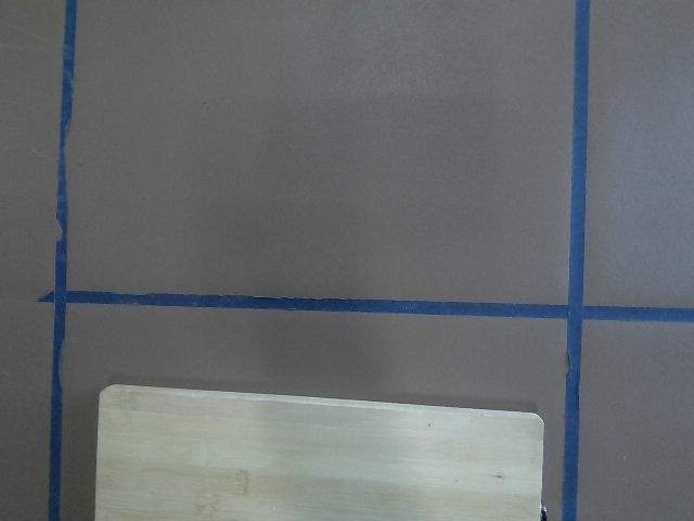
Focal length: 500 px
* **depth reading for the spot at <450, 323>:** 381 mm
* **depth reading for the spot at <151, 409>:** 385 mm
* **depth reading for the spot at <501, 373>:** 376 mm
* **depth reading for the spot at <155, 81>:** 405 mm
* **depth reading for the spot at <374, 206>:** 387 mm
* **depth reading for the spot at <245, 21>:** 399 mm
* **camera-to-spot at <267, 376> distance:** 393 mm
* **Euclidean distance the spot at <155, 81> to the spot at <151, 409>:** 260 mm
